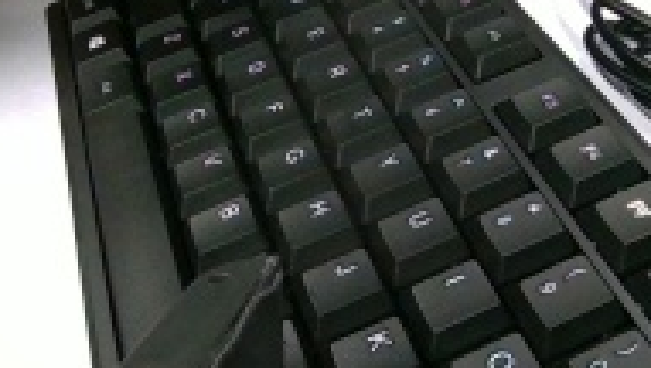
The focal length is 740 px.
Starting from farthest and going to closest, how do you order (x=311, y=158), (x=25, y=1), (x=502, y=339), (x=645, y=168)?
(x=25, y=1) > (x=311, y=158) > (x=645, y=168) > (x=502, y=339)

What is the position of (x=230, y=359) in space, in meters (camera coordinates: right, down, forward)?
(-0.009, 0.017, 0.072)

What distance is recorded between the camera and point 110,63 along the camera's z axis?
0.748ft

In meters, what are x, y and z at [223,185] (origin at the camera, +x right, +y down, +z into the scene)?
(-0.023, 0.001, 0.180)

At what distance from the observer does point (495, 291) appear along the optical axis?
0.477 ft

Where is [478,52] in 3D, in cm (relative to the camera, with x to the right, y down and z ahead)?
(3.9, -3.3, 18.7)

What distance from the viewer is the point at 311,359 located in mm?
145

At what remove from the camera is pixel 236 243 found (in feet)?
0.548

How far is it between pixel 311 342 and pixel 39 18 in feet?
0.630

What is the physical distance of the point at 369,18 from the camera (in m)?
0.212

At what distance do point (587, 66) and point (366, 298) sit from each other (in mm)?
106

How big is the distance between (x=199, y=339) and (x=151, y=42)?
0.171 metres

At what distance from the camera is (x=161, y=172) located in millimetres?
194

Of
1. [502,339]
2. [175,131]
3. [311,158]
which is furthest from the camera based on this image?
[175,131]

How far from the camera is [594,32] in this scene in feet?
0.679

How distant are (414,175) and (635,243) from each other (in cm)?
5.0

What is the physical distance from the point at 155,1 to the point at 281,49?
5.5cm

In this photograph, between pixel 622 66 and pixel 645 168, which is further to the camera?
pixel 622 66

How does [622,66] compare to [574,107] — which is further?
[622,66]

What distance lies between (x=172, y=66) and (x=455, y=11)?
0.264 feet

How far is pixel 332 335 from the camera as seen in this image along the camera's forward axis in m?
0.145

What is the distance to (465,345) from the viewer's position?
0.449 feet

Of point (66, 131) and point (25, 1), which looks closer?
point (66, 131)
